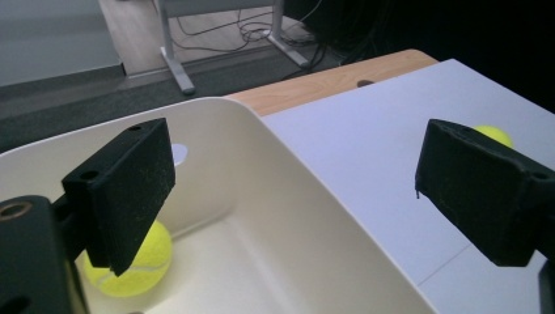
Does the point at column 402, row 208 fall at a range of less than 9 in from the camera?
no
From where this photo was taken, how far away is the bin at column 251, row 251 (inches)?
roughly 11.4 in
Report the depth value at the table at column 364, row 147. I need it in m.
roughly 0.419 m
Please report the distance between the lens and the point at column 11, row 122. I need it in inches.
roughly 51.8 in
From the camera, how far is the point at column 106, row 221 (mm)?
roughly 64 mm
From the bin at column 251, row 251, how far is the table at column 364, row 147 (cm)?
roughly 23.1 cm
